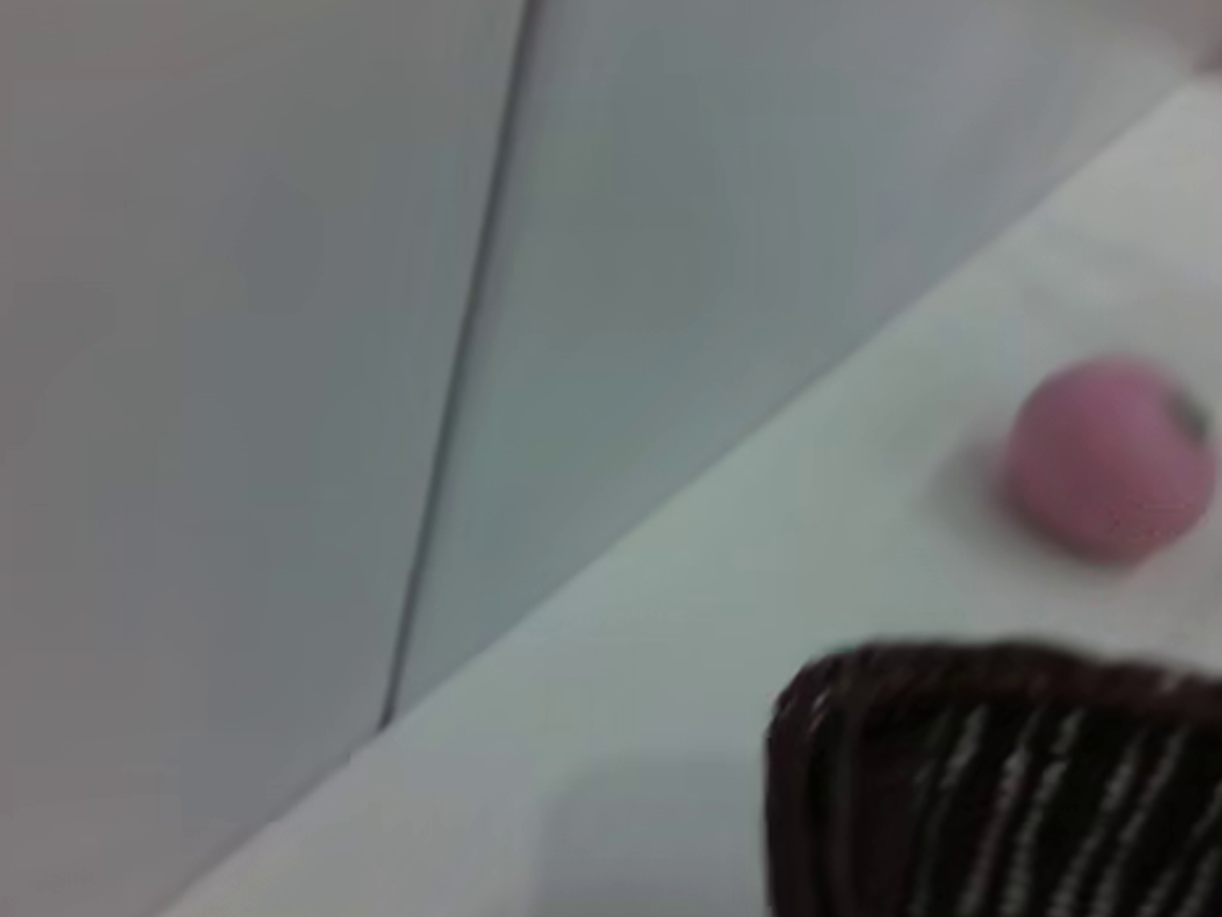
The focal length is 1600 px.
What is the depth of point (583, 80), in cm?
29.9
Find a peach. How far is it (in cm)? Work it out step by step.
Pixel: (1112, 457)
Edge pixels: (1036, 388), (1184, 535)
Size in pixels = √((1184 − 1036)² + (535 − 388)²) = 209 px
Real size ≈ 6.2 cm
Distance from the camera = focal length × real size ÷ size in pixels = 1600 × 6.2 ÷ 209 = 47.5 cm
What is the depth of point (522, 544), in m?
0.417
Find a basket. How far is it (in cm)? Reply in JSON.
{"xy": [1046, 868], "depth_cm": 38.5}
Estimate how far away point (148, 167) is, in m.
0.217
